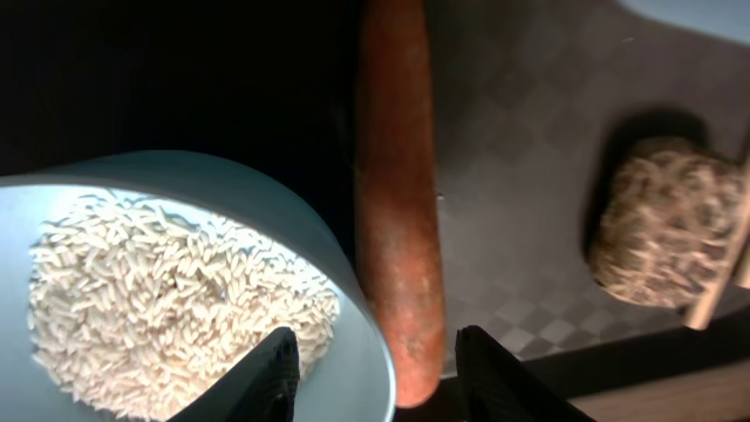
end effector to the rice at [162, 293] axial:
21mm
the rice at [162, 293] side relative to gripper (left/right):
left
